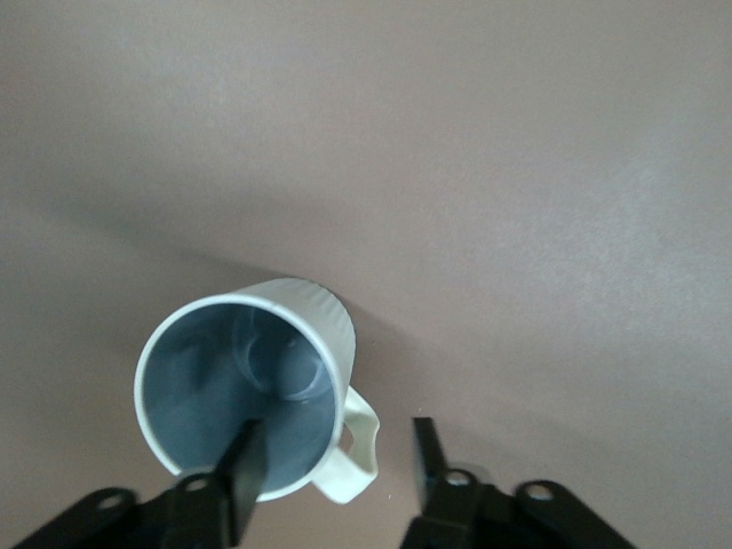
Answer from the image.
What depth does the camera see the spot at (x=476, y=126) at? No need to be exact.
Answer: 24cm
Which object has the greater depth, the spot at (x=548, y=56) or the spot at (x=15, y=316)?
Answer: The spot at (x=15, y=316)
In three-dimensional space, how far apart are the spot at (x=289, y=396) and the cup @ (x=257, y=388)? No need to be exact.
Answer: 2cm
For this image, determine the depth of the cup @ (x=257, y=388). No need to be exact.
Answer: 25cm
